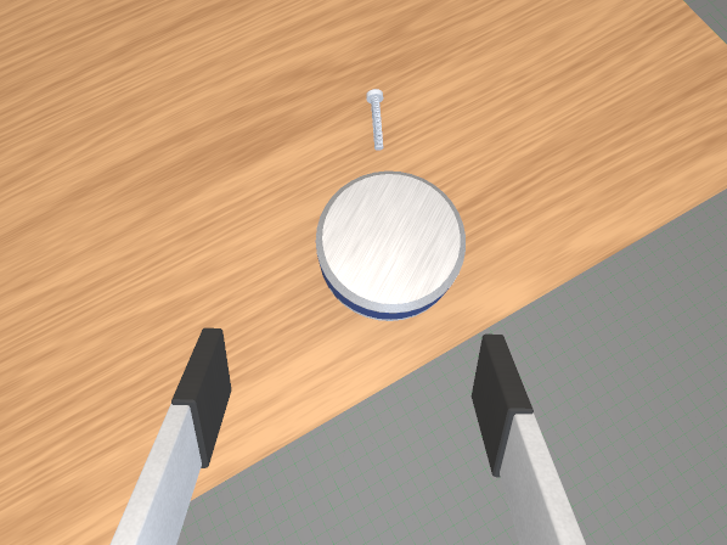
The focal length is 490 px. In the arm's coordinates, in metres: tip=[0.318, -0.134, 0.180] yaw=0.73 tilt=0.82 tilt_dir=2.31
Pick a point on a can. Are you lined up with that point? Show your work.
Can: at (389, 245)
Going straight down, the gripper lands at: (352, 382)
Error right in the picture ≈ 0.019 m
Error up in the picture ≈ 0.073 m
Picture right, in the arm's axes = (cos(yaw), sin(yaw)) = (cos(0.73), sin(0.73)) = (0.745, 0.667)
Picture up, in the arm's axes = (-sin(yaw), cos(yaw)) = (-0.667, 0.745)
Move = error right * picture right + error up * picture up = 0.019 * (0.745, 0.667) + 0.073 * (-0.667, 0.745) = (-0.035, 0.067) m
Target = tip + move = (0.318, -0.134) + (-0.035, 0.067) = (0.283, -0.067) m
Distance to move = sqrt((-0.035)^2 + 0.067^2) = 0.076 m
Lined up (within 0.02 m)? 0.076 >= 0.02, so no
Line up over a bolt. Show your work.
Bolt: at (375, 101)
Going straight down, the gripper lands at: (352, 382)
Error right in the picture ≈ 0.012 m
Error up in the picture ≈ 0.183 m
Picture right, in the arm's axes = (cos(yaw), sin(yaw)) = (cos(0.73), sin(0.73)) = (0.745, 0.667)
Picture up, in the arm's axes = (-sin(yaw), cos(yaw)) = (-0.667, 0.745)
Move = error right * picture right + error up * picture up = 0.012 * (0.745, 0.667) + 0.183 * (-0.667, 0.745) = (-0.113, 0.144) m
Target = tip + move = (0.318, -0.134) + (-0.113, 0.144) = (0.205, 0.010) m
Distance to move = sqrt((-0.113)^2 + 0.144^2) = 0.183 m
Lined up before moving (within 0.02 m)? 0.183 >= 0.02, so no
